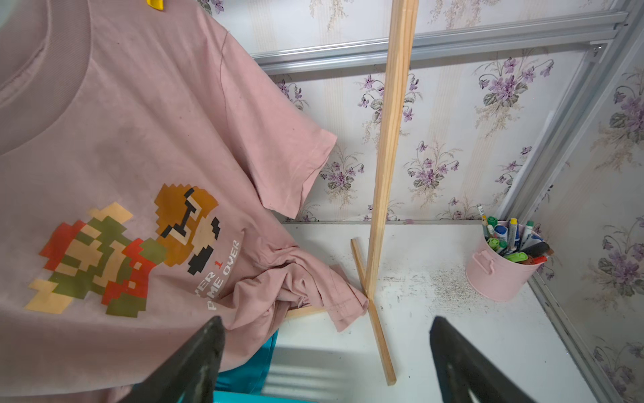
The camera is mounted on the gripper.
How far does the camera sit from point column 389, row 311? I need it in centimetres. Approx. 44.8 centimetres.
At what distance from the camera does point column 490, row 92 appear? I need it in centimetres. Approx. 42.9 centimetres.
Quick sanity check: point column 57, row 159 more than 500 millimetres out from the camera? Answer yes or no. No.
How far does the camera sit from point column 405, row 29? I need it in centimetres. Approx. 17.7 centimetres.
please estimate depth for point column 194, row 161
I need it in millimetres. Approx. 323 millimetres.
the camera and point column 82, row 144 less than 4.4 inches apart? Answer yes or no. No.
